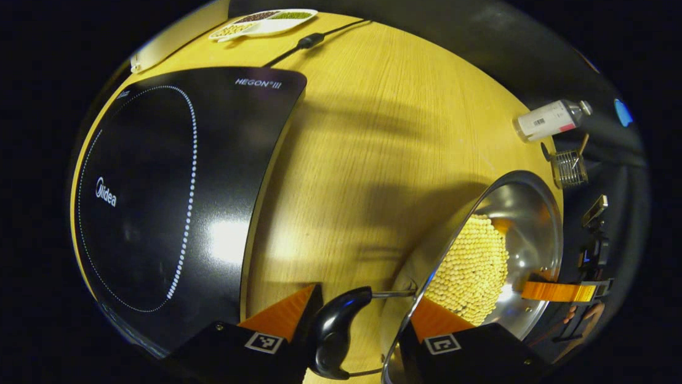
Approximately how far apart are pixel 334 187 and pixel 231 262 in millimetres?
97

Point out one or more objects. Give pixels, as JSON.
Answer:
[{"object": "white bottle", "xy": [551, 119]}, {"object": "black induction cooktop", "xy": [148, 185]}, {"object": "small wire basket", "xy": [569, 169]}, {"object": "steel pot", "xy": [519, 210]}, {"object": "black power cable", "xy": [308, 40]}]

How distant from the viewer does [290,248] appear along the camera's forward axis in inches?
5.42

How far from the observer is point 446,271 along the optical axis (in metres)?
0.158

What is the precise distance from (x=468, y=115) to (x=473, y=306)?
0.914 ft

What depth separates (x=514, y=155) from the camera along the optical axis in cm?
21.8

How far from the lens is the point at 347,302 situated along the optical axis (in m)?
0.080

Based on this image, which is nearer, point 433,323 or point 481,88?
point 433,323

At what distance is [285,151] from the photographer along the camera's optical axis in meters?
0.150

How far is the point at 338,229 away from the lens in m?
0.147

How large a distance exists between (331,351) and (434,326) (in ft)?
0.189

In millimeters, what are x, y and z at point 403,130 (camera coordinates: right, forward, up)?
(59, 176, 69)

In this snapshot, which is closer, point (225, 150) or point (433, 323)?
point (433, 323)

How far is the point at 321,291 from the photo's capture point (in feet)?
0.442

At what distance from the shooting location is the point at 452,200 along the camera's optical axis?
0.570 feet

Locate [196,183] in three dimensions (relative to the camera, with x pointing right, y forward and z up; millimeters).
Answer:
(-80, 87, 7)

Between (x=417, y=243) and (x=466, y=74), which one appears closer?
(x=417, y=243)

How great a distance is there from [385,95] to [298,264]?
0.649 ft
